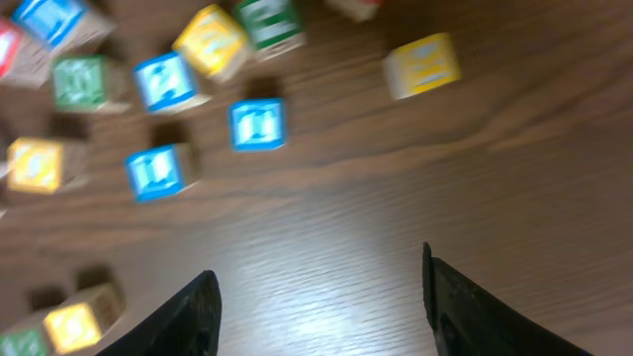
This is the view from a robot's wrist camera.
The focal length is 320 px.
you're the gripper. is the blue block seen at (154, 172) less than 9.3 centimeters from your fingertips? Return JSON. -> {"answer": false}
